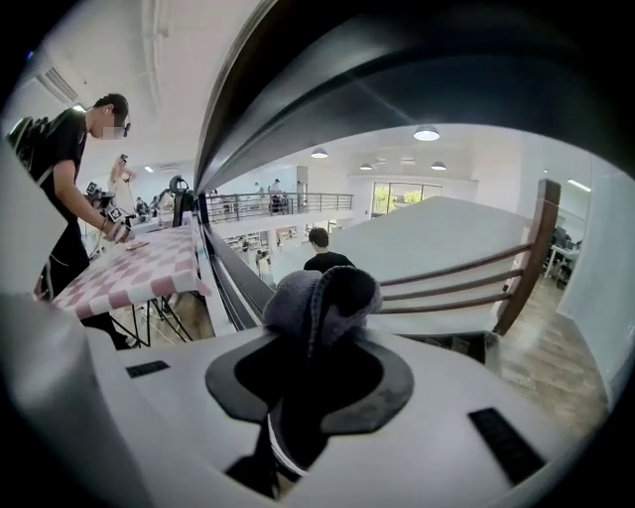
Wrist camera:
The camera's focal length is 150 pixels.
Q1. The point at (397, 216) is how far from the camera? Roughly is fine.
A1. Maybe 1.4 m.

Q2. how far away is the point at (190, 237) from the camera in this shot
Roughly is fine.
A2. Roughly 0.7 m from the viewpoint.

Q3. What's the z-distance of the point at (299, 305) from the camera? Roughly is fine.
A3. About 0.1 m.

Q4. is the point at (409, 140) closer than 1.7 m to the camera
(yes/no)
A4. no

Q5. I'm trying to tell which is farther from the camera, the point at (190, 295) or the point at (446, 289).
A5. The point at (190, 295) is more distant.

